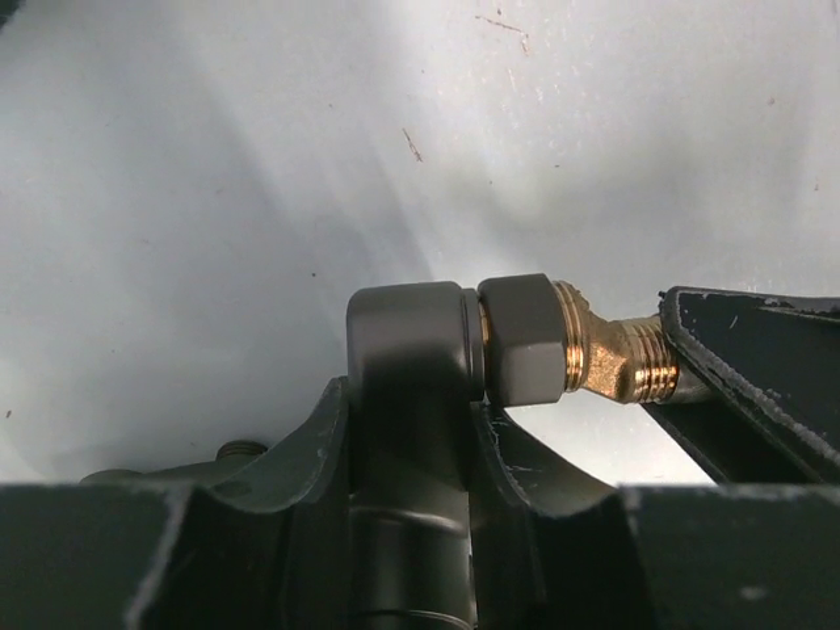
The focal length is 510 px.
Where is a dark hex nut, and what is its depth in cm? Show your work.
Location: (526, 353)
Endpoints: (519, 276), (530, 404)
Apparent size = √((530 - 519)² + (404 - 276)²) = 128 px
True size ≈ 2.8 cm
Depth = focal length · true size / apparent size = 510 · 2.8 / 128 = 11.2 cm
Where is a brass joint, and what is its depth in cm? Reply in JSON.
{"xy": [622, 360], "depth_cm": 11.4}
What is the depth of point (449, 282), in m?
0.115
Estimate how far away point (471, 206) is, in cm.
15.8
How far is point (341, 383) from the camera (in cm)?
13.5
